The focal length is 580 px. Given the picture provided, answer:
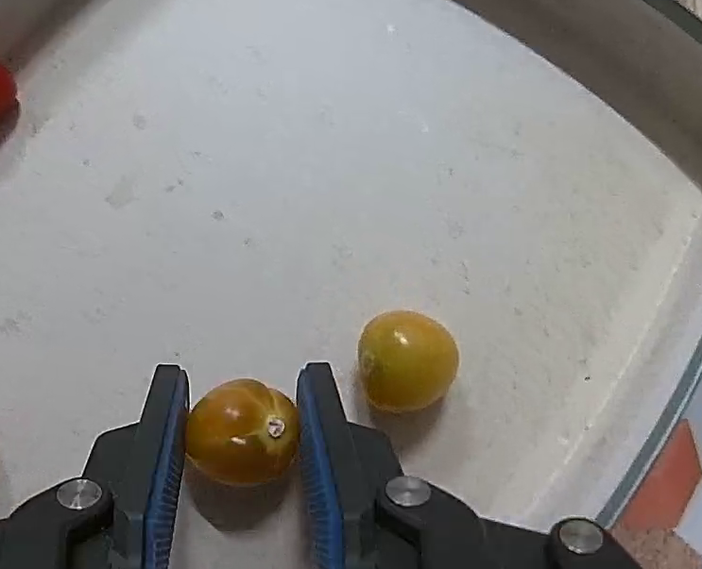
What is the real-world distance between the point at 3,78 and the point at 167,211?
6.8cm

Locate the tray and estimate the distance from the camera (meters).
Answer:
[443,160], 0.150 meters

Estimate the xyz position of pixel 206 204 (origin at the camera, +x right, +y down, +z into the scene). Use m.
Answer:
(-0.037, -0.021, 0.145)

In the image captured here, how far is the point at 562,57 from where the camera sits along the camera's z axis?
15.8 cm

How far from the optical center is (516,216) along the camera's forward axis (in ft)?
0.484

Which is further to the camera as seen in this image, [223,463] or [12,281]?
[12,281]

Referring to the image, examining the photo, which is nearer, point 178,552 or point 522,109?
point 178,552

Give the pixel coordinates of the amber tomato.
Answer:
(242, 434)

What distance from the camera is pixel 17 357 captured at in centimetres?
13.4

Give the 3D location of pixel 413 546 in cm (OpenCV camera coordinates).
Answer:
(1.0, 3.7, 7.7)

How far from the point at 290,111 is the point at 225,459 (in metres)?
0.092

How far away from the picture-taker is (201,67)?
0.155 meters

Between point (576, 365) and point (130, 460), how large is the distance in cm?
10.7

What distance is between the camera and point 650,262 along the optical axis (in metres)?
0.146

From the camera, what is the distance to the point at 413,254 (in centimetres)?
14.4

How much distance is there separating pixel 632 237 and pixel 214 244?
0.113 meters

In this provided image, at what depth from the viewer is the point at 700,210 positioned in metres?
0.150

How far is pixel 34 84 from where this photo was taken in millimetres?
153

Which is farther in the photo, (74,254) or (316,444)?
(74,254)
